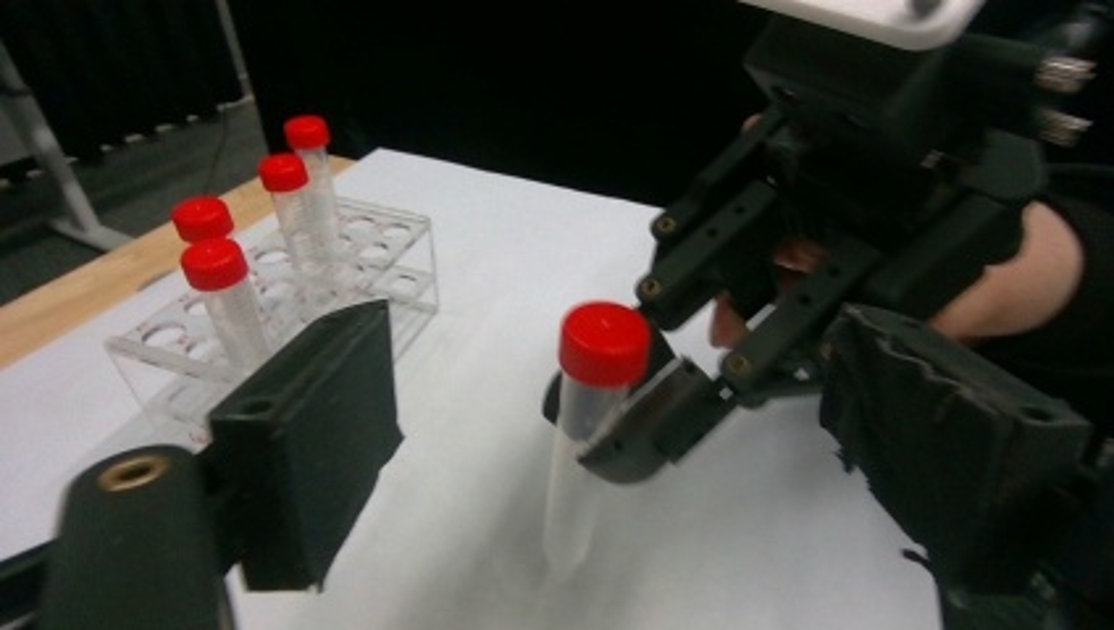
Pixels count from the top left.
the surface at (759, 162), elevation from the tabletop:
6.8 inches
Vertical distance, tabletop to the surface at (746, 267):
5.7 inches
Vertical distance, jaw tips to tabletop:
6.6 inches
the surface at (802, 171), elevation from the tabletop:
7.1 inches
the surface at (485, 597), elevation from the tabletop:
0.0 inches
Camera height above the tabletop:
9.6 inches
